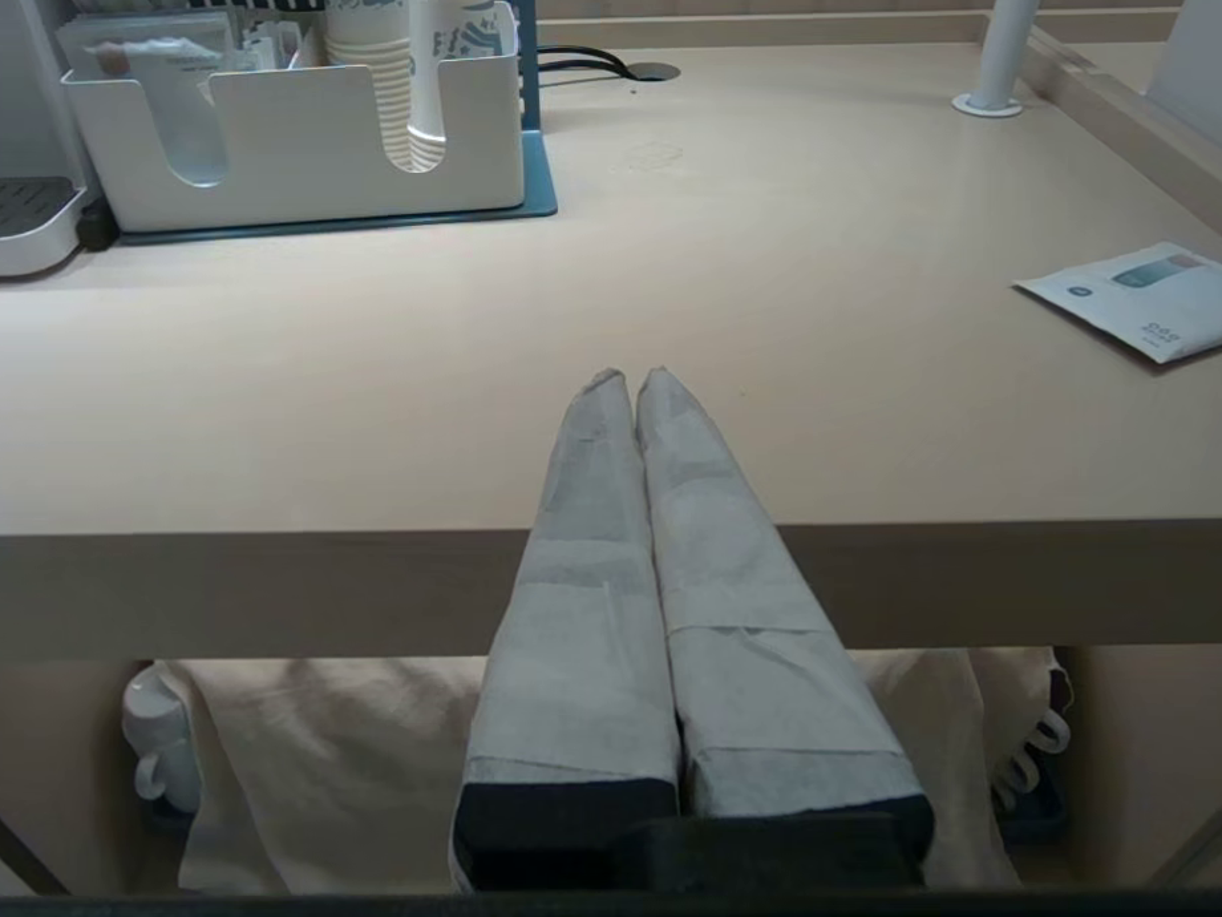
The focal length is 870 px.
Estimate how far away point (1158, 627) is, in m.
0.413
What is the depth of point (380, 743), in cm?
69.6
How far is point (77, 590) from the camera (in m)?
0.396
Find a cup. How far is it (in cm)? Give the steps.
Pixel: (454, 17)
Edges: (413, 55), (507, 52)
Apparent size = sqrt((507 - 413)**2 + (55 - 52)**2) = 94 px
Physical size ~ 5.9 cm
Depth = focal length * physical size / apparent size = 870 * 5.9 / 94 = 54.6 cm
